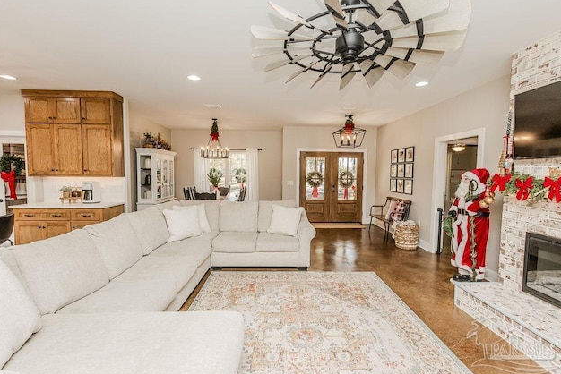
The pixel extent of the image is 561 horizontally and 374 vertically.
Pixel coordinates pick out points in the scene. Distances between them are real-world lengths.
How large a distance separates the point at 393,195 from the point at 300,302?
4.28 m

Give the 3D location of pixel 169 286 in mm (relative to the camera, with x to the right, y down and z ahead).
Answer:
(-929, 838, 2195)

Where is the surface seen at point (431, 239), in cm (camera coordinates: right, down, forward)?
(266, 92, 461)

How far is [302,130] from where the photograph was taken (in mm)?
6899

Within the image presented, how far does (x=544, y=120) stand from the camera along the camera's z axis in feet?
7.75

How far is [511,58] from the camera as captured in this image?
9.03 ft

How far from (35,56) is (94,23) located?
1.28m

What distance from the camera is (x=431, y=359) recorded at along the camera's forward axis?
197 centimetres

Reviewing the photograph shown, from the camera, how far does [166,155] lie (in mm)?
5925

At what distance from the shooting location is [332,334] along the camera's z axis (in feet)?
7.36

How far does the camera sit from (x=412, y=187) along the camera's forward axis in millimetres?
5304

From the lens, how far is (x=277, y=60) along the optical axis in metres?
2.89

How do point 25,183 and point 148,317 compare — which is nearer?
point 148,317

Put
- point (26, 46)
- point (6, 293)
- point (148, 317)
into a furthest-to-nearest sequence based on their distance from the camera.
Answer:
point (26, 46), point (148, 317), point (6, 293)

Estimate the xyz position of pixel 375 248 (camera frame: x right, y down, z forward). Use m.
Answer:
(1.74, 1.13, 4.81)

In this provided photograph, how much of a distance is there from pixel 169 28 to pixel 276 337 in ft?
9.19

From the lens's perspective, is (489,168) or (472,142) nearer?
(489,168)

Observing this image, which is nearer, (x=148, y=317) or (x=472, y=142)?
(x=148, y=317)

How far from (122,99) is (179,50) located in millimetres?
2298

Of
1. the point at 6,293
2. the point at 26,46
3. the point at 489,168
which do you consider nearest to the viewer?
the point at 6,293

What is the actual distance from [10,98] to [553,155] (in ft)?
23.5

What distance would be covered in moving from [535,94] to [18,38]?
488 centimetres

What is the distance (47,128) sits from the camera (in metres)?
4.08
